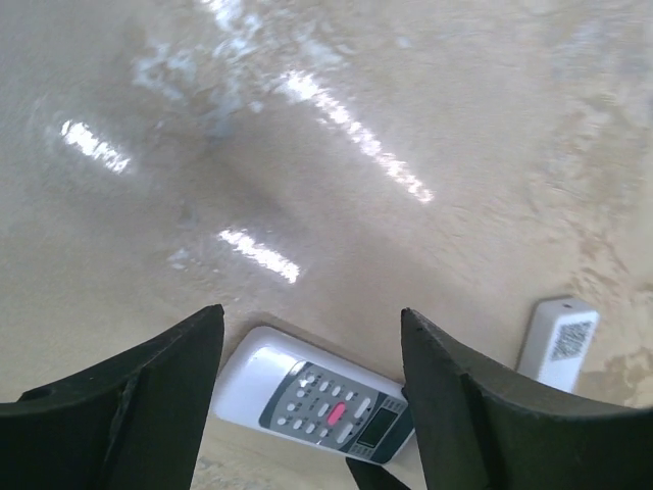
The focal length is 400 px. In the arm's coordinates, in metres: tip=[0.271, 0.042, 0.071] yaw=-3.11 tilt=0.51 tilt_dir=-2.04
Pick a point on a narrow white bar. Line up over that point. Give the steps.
Narrow white bar: pixel (559, 342)
Where the gripper would land: (284, 252)
Gap right in the picture ≈ 0.174 m
Gap up in the picture ≈ -0.076 m
Picture right, in the arm's axes = (cos(yaw), sin(yaw)) = (cos(-3.11), sin(-3.11)) = (-1.000, -0.032)
Picture up, in the arm's axes = (-sin(yaw), cos(yaw)) = (0.032, -1.000)
Move = gap right × picture right + gap up × picture up = 0.174 × (-1.000, -0.032) + (-0.076) × (0.032, -1.000) = (-0.176, 0.070) m
New position = tip + move = (0.271, 0.042) + (-0.176, 0.070) = (0.095, 0.112) m
Length of the move = √((-0.176)² + 0.070²) = 0.189 m
Already lined up (within 0.02 m)? 0.189 ≥ 0.02, so no
